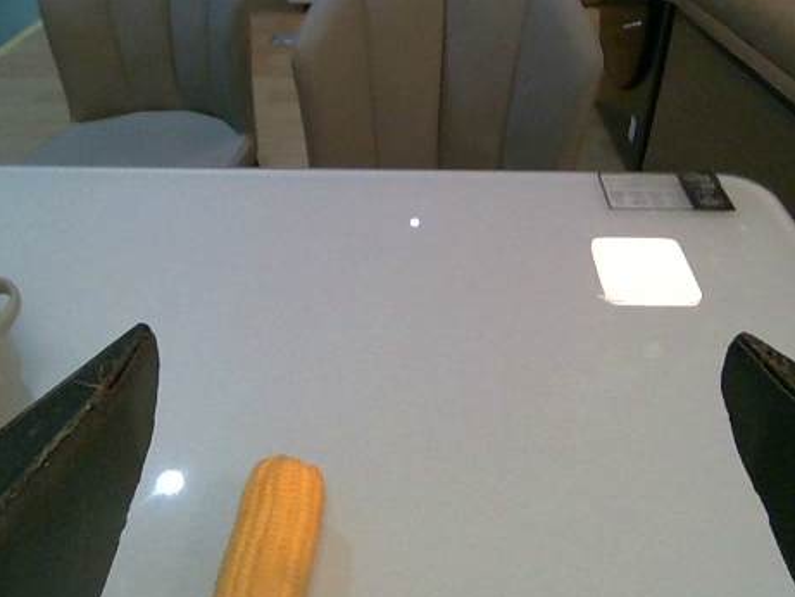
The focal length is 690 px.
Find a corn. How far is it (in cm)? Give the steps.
Pixel: (273, 540)
Opposite edges: (236, 527), (315, 545)
Apparent size = √((315 − 236)² + (545 − 527)²) = 81 px
Actual size ≈ 4.6 cm
Distance = focal length × actual size ÷ apparent size = 690 × 4.6 ÷ 81 = 39.2 cm
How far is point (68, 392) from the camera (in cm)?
8.2
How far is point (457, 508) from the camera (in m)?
0.453
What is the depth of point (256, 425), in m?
0.512
